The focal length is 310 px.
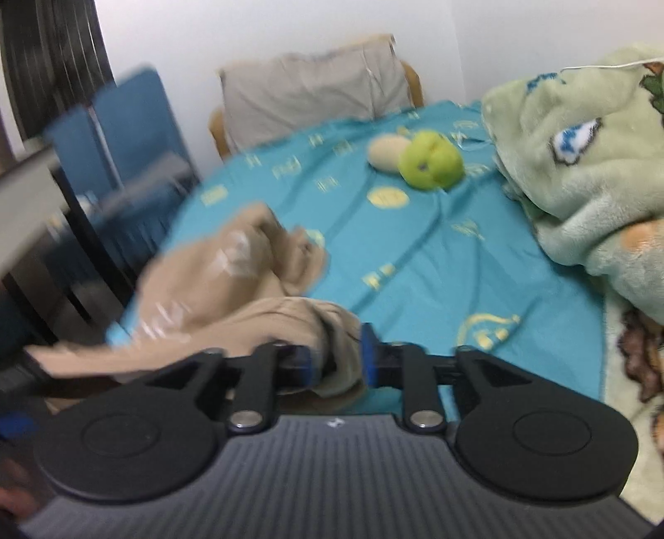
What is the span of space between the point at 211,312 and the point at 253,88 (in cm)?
93.4

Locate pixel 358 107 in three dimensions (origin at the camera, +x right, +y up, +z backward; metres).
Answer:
(0.071, 0.509, -0.960)

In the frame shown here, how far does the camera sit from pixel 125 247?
96.4cm

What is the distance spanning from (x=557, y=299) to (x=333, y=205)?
1.238 ft

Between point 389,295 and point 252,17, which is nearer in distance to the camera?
point 389,295

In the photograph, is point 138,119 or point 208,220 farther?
point 138,119

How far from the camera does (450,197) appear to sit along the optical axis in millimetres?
459

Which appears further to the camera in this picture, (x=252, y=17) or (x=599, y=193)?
(x=252, y=17)

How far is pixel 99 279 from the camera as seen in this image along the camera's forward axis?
100.8cm

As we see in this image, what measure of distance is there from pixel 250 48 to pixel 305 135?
1.722 ft

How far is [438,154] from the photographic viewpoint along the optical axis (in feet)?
1.601

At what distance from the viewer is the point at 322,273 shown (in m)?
0.372

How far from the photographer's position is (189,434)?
48 mm

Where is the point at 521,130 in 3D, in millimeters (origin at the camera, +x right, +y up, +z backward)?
(242, 167, -329)

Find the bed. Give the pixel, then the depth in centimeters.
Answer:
(436, 257), 36.3 centimeters

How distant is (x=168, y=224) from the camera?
0.975 m

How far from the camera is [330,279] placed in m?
0.362

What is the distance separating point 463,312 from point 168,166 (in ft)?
3.967
